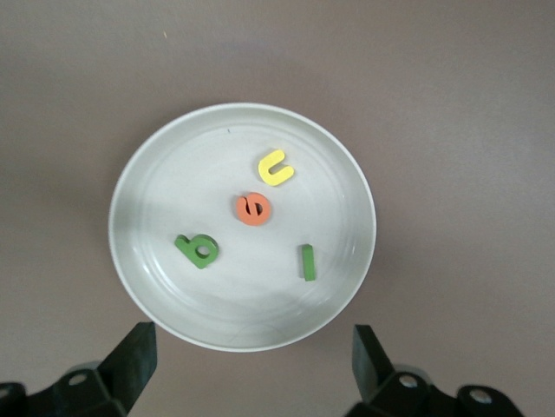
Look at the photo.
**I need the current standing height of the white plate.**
1.0 inches

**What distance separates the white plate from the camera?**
11.4 inches

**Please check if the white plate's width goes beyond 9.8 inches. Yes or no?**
no

